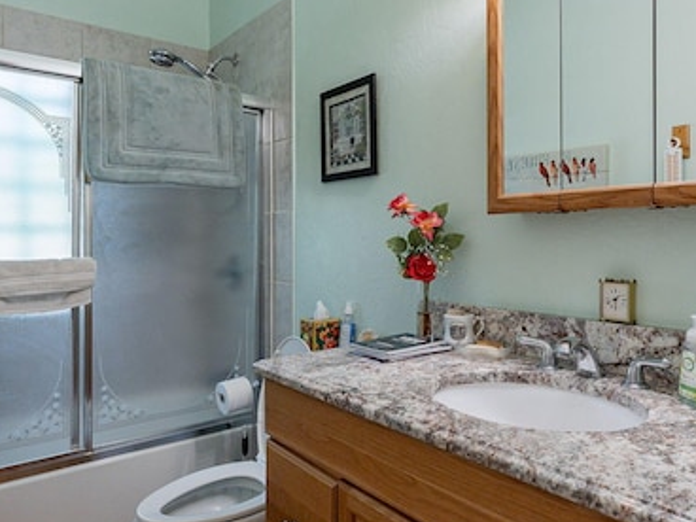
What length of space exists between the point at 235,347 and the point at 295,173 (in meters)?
0.80

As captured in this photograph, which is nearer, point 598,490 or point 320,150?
point 598,490

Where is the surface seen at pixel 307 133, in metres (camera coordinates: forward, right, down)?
(2.17, -0.15, -0.51)

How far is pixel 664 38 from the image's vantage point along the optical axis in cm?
99

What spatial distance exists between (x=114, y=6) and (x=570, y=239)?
2436 mm

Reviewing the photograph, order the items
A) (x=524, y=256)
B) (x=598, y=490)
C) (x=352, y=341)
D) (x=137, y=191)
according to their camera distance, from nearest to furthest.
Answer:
(x=598, y=490)
(x=524, y=256)
(x=352, y=341)
(x=137, y=191)

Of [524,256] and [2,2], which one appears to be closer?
[524,256]

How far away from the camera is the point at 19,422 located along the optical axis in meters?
2.08

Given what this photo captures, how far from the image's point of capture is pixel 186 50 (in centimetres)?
287

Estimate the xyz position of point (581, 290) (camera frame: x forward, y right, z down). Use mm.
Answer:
(1192, 527, 65)

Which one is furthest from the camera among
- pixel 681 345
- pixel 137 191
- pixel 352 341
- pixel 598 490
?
pixel 137 191

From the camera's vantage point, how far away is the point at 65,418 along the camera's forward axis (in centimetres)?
215

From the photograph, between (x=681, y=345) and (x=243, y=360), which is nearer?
(x=681, y=345)

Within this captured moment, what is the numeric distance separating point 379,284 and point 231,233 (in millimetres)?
865

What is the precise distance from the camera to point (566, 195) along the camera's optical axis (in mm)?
1165

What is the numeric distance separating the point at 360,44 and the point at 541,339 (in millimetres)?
1182

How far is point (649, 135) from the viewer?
1026 millimetres

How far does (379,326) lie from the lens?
183 cm

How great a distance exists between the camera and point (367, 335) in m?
1.75

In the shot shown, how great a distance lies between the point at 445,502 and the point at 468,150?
3.04ft

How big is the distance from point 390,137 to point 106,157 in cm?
102

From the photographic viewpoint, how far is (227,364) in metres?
2.44

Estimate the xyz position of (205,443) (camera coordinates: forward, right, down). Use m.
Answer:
(2.37, -0.56, 0.73)
